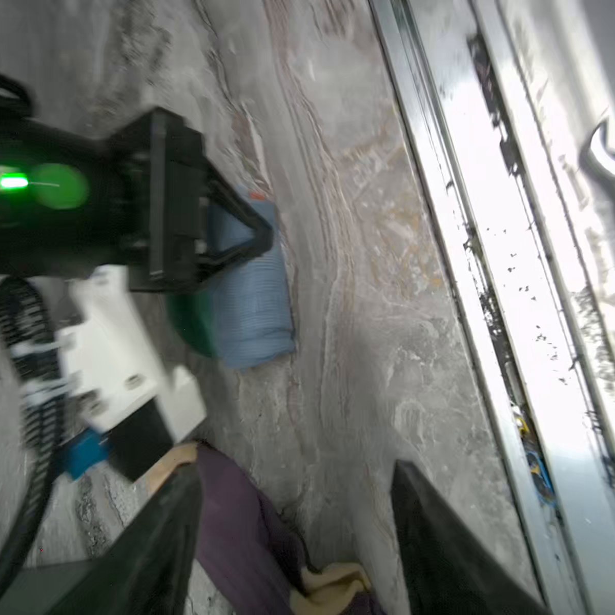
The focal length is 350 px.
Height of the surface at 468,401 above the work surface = 0.0 centimeters
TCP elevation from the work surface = 13.1 centimeters
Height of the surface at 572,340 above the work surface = 0.0 centimeters
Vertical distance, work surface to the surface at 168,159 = 11.3 centimeters
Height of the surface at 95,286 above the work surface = 11.8 centimeters
